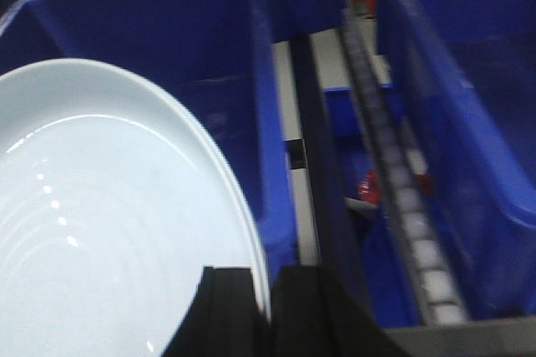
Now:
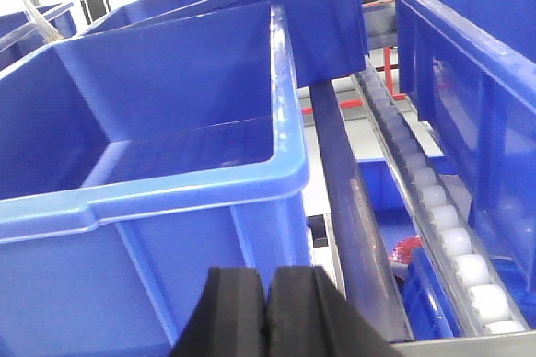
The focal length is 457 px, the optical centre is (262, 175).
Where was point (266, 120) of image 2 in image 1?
[247, 80]
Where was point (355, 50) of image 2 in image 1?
[335, 5]
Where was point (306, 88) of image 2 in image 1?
[285, 42]
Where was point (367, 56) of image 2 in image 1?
[345, 9]
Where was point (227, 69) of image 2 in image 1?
[207, 28]
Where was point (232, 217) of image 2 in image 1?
hidden
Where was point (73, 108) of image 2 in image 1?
hidden
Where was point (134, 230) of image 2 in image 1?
hidden
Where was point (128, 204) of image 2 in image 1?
hidden
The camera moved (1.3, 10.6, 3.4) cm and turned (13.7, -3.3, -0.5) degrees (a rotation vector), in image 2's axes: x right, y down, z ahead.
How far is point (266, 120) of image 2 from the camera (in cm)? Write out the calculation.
Match in image 1: (247, 80)
Lens distortion: small
Corrected for the turn = (247, 80) rotated by (-13.7, 3.3, 0.5) degrees = (274, 191)
Shift in y = 191 − 120 = 71 px
Pixels from centre = 191 − 175 = 16 px
Depth = (focal length × move down − pixels from centre × move ahead) ÷ shift = (457 × 10.6 − 16 × 3.4) ÷ 71 = (4844.2 − 54.4) ÷ 71 = 4789.8 ÷ 71 = 67.5 cm
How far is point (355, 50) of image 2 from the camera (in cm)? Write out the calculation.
Match in image 1: (335, 5)
Lens distortion: small
Corrected for the turn = (335, 5) rotated by (-13.7, 3.3, 0.5) degrees = (358, 121)
Shift in y = 121 − 50 = 71 px
Pixels from centre = 121 − 175 = -54 px
Depth = (focal length × move down − pixels from centre × move ahead) ÷ shift = (457 × 10.6 − (-54) × 3.4) ÷ 71 = (4844.2 − (-183.6)) ÷ 71 = 5027.8 ÷ 71 = 70.8 cm
